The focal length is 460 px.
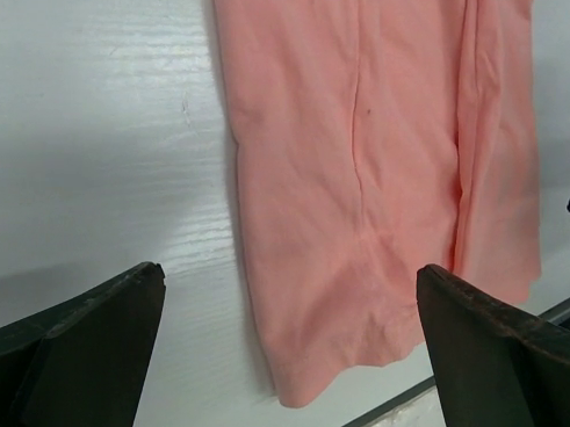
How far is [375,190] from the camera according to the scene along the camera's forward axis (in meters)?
0.25

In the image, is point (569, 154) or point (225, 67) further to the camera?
point (569, 154)

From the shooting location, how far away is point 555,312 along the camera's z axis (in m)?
0.41

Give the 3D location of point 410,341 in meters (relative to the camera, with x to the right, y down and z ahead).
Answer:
(0.076, 0.078, 0.271)

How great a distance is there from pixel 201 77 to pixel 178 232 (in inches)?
2.57

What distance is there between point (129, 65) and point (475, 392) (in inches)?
6.22

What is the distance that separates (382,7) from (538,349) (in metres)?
0.21

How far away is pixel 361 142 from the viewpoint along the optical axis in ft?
0.79

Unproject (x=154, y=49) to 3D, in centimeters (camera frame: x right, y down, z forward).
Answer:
(-5.0, -6.3, 17.8)

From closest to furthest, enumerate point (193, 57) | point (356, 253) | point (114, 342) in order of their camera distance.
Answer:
1. point (114, 342)
2. point (193, 57)
3. point (356, 253)

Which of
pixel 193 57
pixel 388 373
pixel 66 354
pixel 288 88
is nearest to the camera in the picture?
pixel 66 354

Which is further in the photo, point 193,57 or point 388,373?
point 388,373

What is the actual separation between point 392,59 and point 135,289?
189 millimetres

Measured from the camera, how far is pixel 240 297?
0.709 ft

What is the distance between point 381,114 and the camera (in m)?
0.25

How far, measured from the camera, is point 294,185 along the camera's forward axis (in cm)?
22.3

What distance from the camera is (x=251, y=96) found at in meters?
0.20

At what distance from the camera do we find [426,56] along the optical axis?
0.26 meters

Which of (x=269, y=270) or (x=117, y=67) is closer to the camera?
(x=117, y=67)

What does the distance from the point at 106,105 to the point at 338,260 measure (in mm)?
137

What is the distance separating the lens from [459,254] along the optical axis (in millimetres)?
293

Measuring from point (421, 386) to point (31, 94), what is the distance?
288 millimetres

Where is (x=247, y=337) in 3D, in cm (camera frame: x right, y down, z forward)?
(-1.8, 6.0, 22.2)
